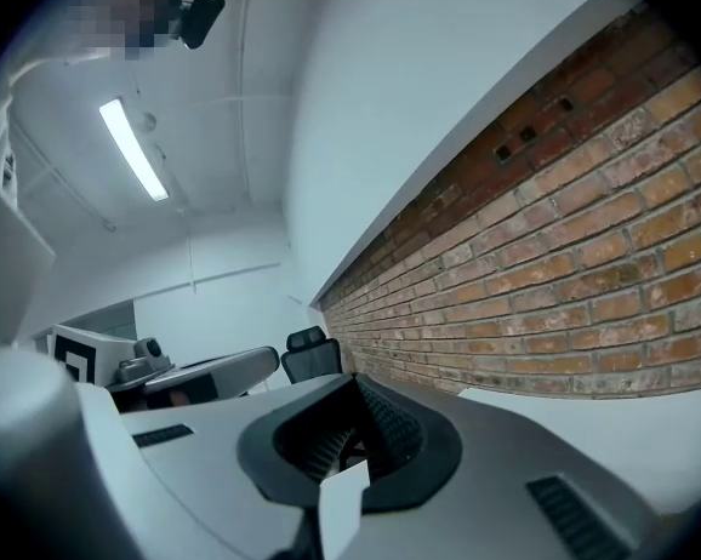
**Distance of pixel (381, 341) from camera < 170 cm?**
Yes

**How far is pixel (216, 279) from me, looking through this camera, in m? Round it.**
2.13 m

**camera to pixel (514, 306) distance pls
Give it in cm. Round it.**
37 cm

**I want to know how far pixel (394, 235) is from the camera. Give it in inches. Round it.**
30 in

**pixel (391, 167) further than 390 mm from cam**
Yes

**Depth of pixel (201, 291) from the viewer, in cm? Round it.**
203 cm

